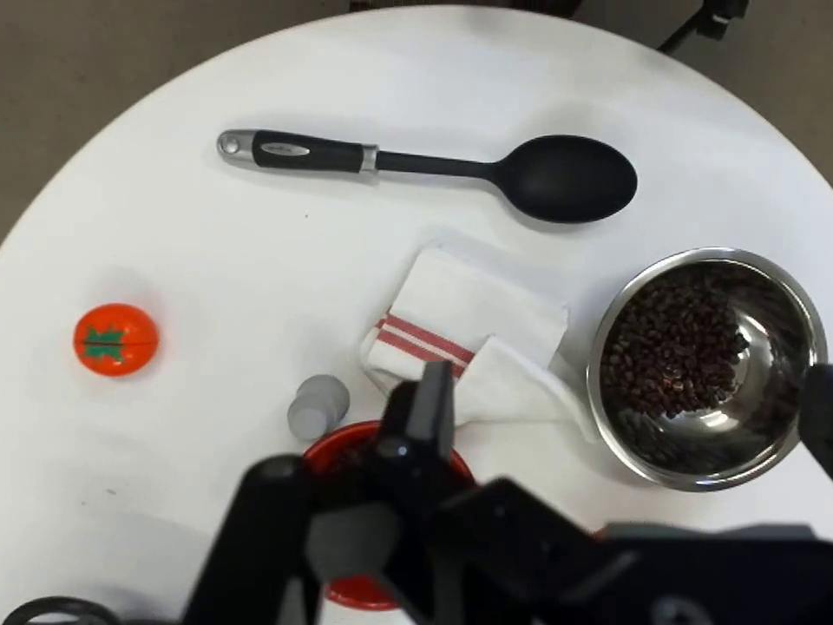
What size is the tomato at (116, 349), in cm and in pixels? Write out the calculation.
Real size ≈ 6.0 cm
Opposite edges: (116, 304), (116, 377)
Apparent size = 377 - 304 = 73 px
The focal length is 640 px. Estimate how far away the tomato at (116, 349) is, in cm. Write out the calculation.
Depth = focal length × real size / apparent size = 640 × 6.0 / 73 = 52.6 cm
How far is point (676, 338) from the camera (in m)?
0.532
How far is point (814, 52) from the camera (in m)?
1.287
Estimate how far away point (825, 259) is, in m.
0.578
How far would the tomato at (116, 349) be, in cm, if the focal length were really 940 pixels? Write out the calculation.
Depth = focal length × real size / apparent size = 940 × 6.0 / 73 = 77.3 cm
